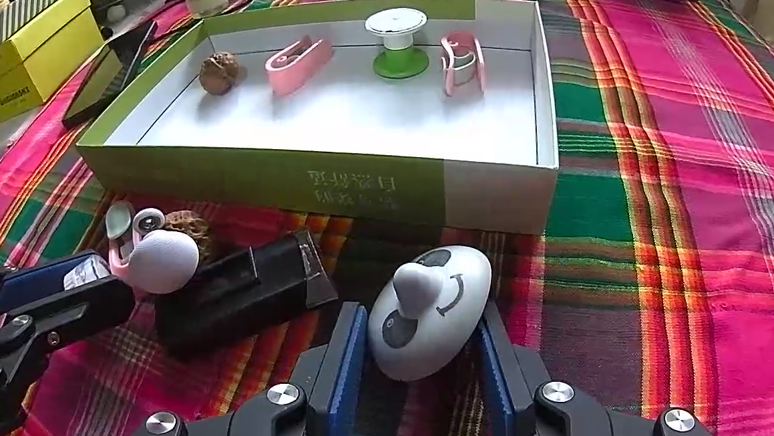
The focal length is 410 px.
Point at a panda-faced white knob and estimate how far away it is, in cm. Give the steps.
Position in the image: (415, 283)
Edges: (410, 318), (421, 265)
Size in pixels = sqrt((421 - 410)^2 + (318 - 265)^2) = 54 px
Physical size ≈ 1.4 cm
Distance from the camera = focal length * physical size / size in pixels = 410 * 1.4 / 54 = 10.6 cm
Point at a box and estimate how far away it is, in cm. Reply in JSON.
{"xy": [497, 148], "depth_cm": 18.4}
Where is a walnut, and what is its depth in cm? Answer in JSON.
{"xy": [218, 72], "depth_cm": 22.7}
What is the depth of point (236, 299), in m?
0.12
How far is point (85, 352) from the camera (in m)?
0.13
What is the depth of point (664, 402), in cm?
10.4
